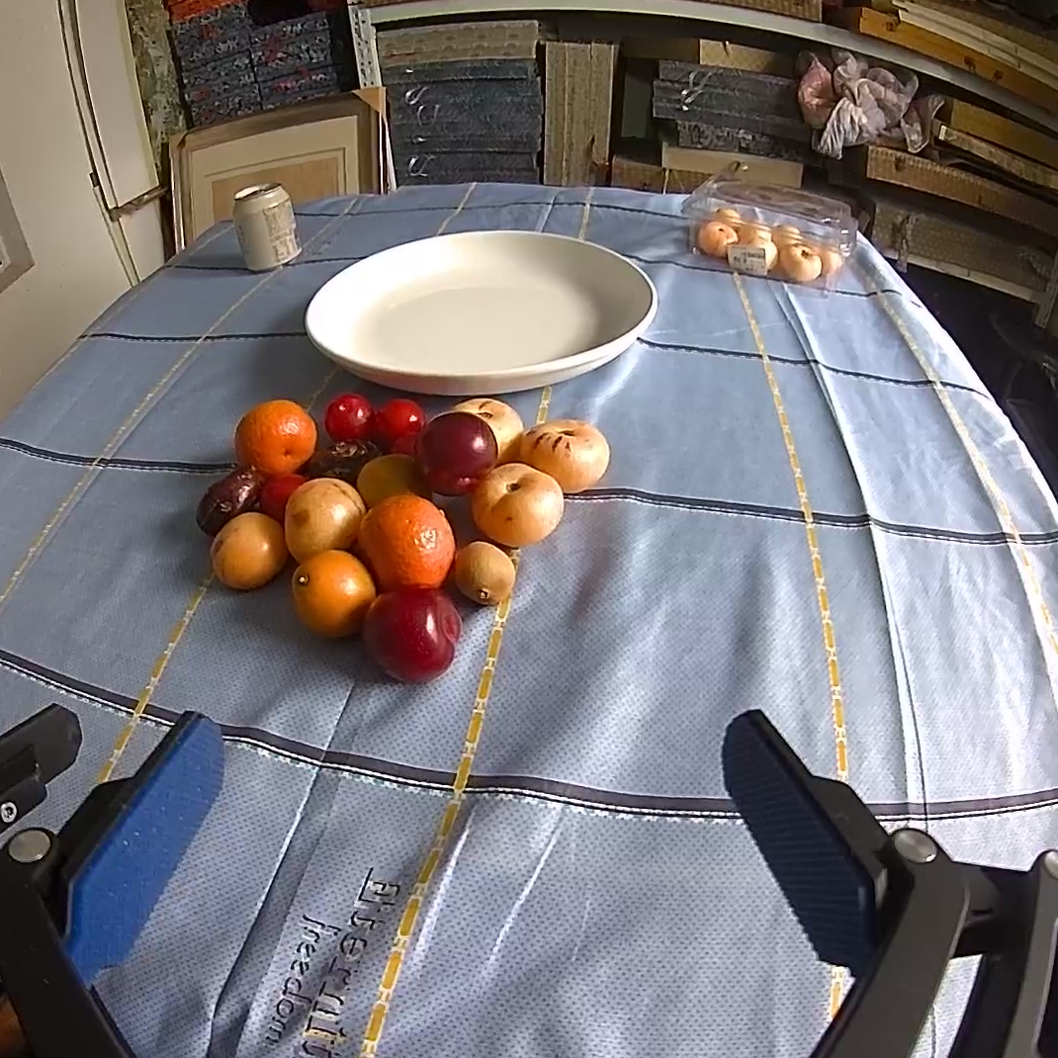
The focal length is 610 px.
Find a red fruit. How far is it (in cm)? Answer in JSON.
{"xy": [411, 627], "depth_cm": 23.8}
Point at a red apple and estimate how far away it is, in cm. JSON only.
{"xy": [456, 452], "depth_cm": 27.8}
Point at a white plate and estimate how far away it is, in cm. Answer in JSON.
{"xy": [467, 314], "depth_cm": 45.5}
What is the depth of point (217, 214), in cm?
139.1
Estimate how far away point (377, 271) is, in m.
0.481
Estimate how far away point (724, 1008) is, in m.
0.151
